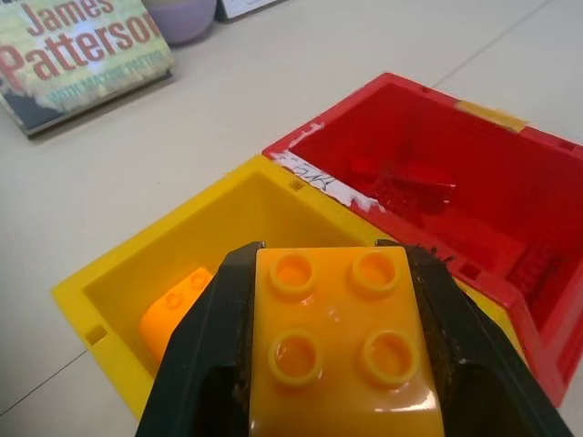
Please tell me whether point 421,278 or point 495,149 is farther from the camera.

Point 495,149.

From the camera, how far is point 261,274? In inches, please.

Approx. 3.1 inches.

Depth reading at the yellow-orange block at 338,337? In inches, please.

Approx. 2.7 inches.

